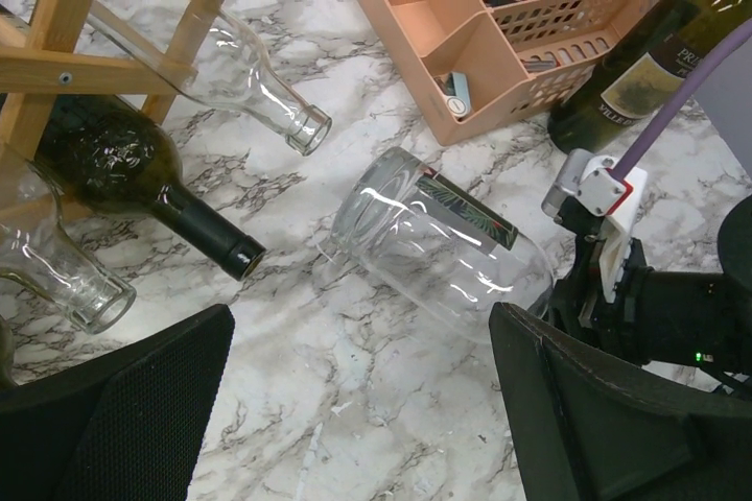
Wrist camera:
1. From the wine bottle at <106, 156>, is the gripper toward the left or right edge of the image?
right
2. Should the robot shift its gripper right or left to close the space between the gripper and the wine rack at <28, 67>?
left
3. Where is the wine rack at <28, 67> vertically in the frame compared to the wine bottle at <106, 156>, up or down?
up
